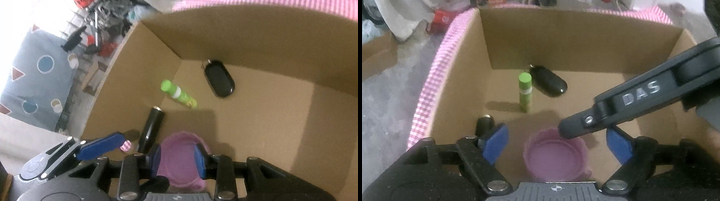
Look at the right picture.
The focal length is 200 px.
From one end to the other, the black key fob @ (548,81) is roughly 7 cm.
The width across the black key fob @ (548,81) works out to 3 cm.
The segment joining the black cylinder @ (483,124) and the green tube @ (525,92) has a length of 6 cm.
